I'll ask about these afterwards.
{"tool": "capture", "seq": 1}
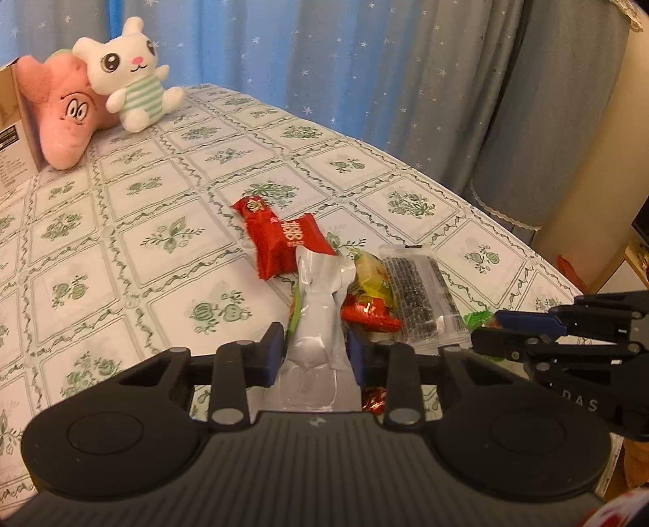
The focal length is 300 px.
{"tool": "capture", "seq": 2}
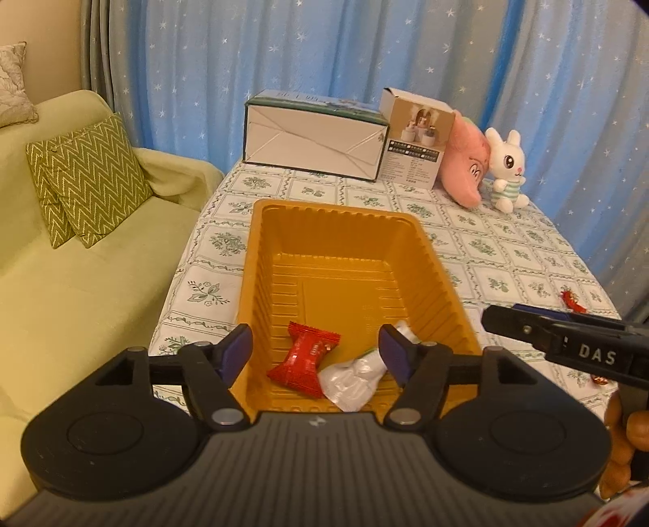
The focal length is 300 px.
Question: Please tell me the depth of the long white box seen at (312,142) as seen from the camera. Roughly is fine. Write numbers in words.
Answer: fifty-two centimetres

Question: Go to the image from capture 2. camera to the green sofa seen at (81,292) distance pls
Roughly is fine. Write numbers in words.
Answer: sixty-one centimetres

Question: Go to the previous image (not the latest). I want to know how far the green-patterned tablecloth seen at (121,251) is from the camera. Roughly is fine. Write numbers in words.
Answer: twenty centimetres

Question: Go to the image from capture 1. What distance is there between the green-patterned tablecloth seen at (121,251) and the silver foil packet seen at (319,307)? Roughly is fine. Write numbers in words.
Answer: sixteen centimetres

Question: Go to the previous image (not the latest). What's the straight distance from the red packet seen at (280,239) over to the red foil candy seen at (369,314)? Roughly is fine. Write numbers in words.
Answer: seven centimetres

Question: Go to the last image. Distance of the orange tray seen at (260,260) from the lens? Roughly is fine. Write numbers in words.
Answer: twenty-eight centimetres

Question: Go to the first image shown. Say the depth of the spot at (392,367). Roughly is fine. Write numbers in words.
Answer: eight centimetres

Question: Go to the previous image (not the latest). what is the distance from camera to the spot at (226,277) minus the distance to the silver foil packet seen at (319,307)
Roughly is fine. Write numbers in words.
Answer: five centimetres

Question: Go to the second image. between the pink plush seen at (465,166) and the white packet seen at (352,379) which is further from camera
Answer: the pink plush

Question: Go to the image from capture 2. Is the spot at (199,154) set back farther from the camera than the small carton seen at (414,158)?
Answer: yes

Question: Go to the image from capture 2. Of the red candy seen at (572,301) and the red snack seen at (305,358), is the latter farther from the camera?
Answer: no

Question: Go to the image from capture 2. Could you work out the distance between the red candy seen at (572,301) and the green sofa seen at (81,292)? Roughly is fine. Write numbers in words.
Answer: one hundred seven centimetres

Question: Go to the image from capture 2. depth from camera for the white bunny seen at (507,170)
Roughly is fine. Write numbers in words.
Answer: fifty-two centimetres

